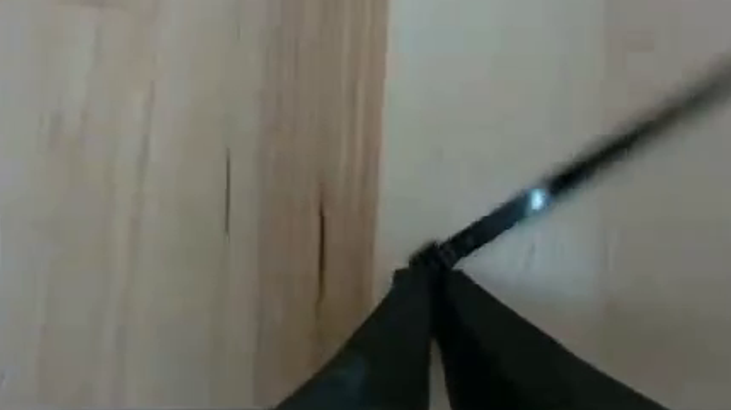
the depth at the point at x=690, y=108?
It's about 3.5 inches away.
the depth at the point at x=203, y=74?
It's about 3.6 inches away.
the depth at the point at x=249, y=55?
It's about 3.6 inches away.
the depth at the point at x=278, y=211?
It's about 3.6 inches away.
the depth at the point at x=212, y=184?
It's about 3.6 inches away.
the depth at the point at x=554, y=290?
It's about 3.6 inches away.
